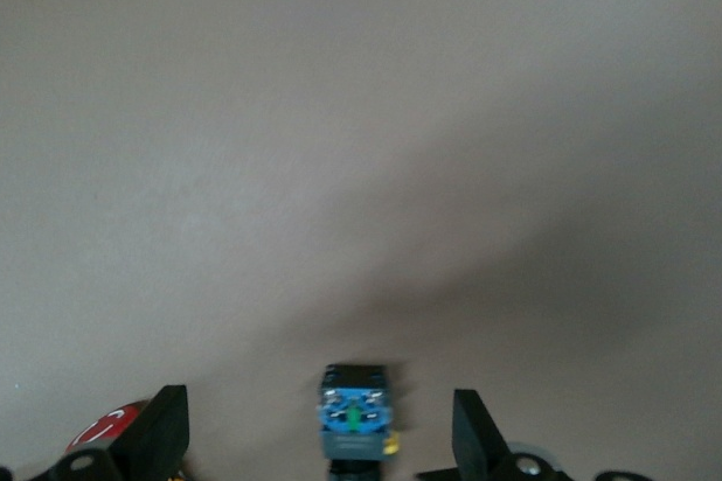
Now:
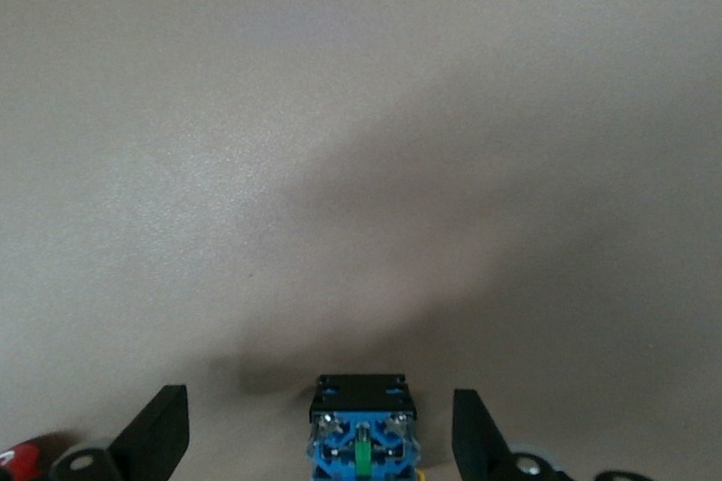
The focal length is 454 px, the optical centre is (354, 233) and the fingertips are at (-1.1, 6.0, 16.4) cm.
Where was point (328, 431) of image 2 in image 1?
[331, 401]
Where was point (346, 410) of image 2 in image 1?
[343, 387]
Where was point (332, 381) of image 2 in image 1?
[335, 368]
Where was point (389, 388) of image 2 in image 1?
[373, 374]
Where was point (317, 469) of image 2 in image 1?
[322, 425]
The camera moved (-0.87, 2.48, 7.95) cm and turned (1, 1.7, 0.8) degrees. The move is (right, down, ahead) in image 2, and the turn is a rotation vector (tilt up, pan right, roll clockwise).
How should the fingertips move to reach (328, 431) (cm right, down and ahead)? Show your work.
In image 1: (331, 401)
Lens distortion: small
With the camera's turn undone = (331, 401) rotated by (-1, -1.7, -0.8) degrees = (320, 411)
Shift in y = 411 - 431 = -20 px
Pixels from centre = 411 - 233 = 178 px
Depth = (focal length * move down - pixels from centre * move ahead) / shift = (454 * 2.48 - 178 * 7.95) / (-20) = (1125.92 - 1415.1) / (-20) = -289.18 / (-20) = 14.5 cm
Right of the camera = (x - centre x) * depth / focal length = (328 - 354) * 14.5 / 454 = -0.8 cm
Down from the camera = (y - centre y) * depth / focal length = (431 - 233) * 14.5 / 454 = 6.3 cm
Offset = (right, down, depth) - fingertips = (-0.8, 6.3, 14.5) - (-1.1, 6.0, 16.4) = (0.3, 0.3, -1.9) cm
Between the fingers? yes
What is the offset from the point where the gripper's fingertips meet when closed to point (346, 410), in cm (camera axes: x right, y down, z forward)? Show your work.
In image 1: (343, 387)
Lens distortion: small, but there's too little parallax to triangulate reliably
Depth ~ 14.4 cm
Right of the camera = (x - centre x) * depth / focal length = (346 - 354) * 14.4 / 454 = -0.3 cm
Down from the camera = (y - centre y) * depth / focal length = (410 - 233) * 14.4 / 454 = 5.6 cm
Offset = (right, down, depth) - fingertips = (-0.3, 5.6, 14.4) - (-1.1, 6.0, 16.4) = (0.8, -0.4, -2.0) cm
Between the fingers? yes
